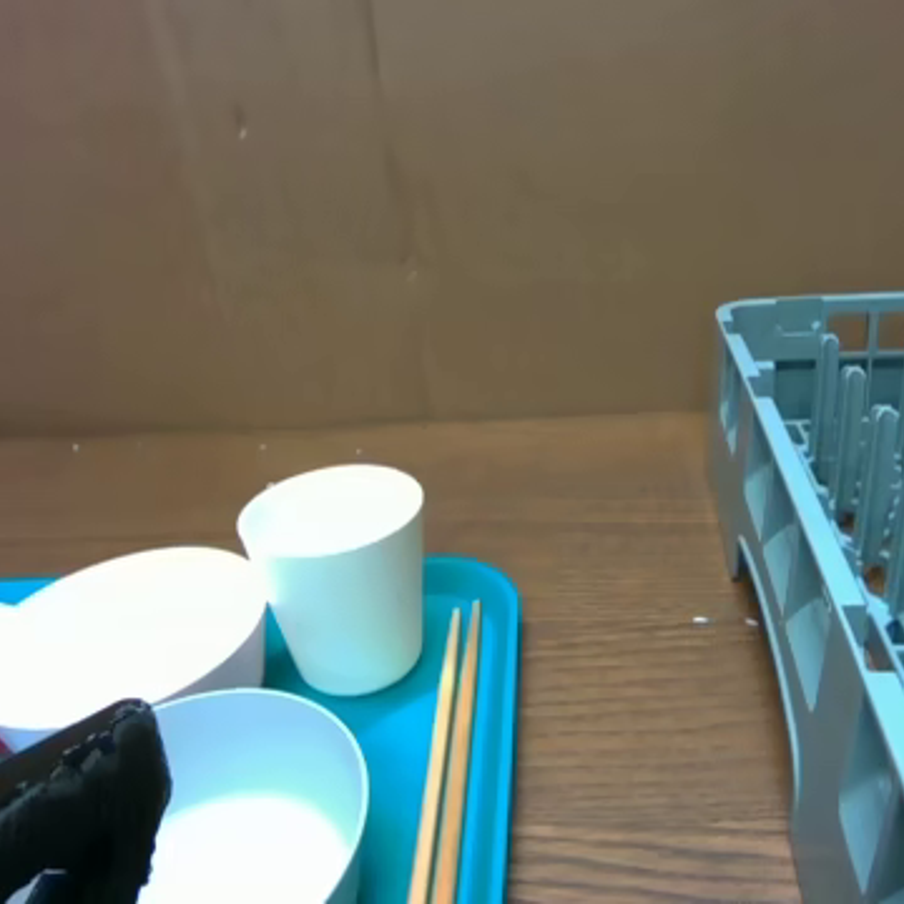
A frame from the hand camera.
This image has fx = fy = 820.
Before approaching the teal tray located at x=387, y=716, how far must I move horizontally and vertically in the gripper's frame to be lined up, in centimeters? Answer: 7.2 centimeters to the left / 18.2 centimeters down
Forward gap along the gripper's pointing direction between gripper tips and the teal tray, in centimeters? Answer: 20.1 centimeters
